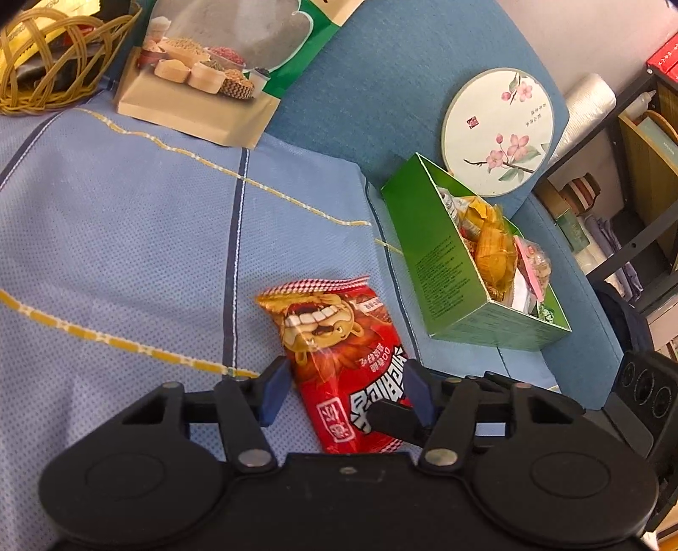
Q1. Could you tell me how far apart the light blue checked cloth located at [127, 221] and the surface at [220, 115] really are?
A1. I get 4.9 inches.

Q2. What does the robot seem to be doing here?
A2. It seems to be picking up or putting down a red snack packet.

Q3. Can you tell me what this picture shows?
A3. A black gripper is at a red snack packet on a blue cloth, with a wicker basket, a large pouch, a green box of packaged items and a round floral fan further back.

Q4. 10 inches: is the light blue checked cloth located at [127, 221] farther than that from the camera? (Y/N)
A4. N

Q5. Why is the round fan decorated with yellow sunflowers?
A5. It isn't; its flowers are pink blossoms.

